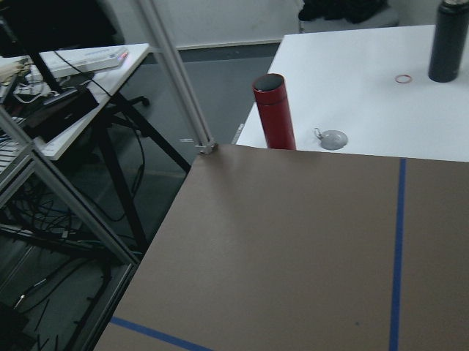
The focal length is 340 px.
Question: Is the red bottle at pixel 274,111 skinnier than 1 inch?
Answer: no

Question: To put the red bottle at pixel 274,111 at the black bottle at pixel 448,40, which way in the frame must it move? Answer with up or down.
Answer: up

Question: Given that the red bottle at pixel 274,111 won't move, must the black bottle at pixel 448,40 go left or right to reach it?
Answer: left

